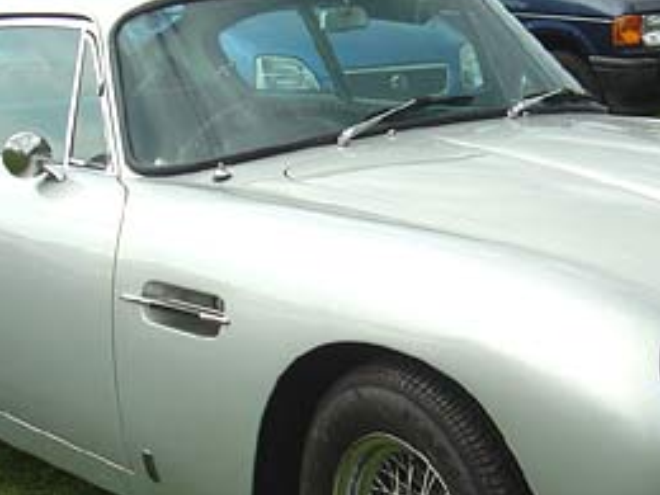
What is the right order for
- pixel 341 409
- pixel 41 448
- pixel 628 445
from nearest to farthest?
1. pixel 628 445
2. pixel 341 409
3. pixel 41 448

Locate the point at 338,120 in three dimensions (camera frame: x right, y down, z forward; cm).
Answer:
(2, -33, 405)

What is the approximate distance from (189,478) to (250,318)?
473 mm

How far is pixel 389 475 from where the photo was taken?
124 inches

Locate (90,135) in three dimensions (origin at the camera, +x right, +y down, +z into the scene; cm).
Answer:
(-62, -29, 404)

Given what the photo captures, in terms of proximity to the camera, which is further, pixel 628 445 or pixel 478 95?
pixel 478 95

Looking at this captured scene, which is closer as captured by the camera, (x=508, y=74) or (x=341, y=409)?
(x=341, y=409)

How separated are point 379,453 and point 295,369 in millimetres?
257

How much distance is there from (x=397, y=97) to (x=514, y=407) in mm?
1578

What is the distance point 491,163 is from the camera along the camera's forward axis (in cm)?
379

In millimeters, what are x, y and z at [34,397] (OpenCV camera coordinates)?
(-761, 387, 4038)

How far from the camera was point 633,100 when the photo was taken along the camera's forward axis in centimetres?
930

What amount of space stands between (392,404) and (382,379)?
7 centimetres

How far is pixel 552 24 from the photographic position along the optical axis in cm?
951

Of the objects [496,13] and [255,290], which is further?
[496,13]

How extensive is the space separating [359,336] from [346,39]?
54.1 inches

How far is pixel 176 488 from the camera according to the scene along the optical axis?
11.8 feet

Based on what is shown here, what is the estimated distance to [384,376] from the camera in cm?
302

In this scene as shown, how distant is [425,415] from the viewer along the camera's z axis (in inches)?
114

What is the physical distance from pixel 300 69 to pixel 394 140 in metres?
0.32

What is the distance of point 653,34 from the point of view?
30.4ft

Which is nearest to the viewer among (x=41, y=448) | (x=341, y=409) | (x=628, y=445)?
(x=628, y=445)

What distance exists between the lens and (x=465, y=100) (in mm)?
4285
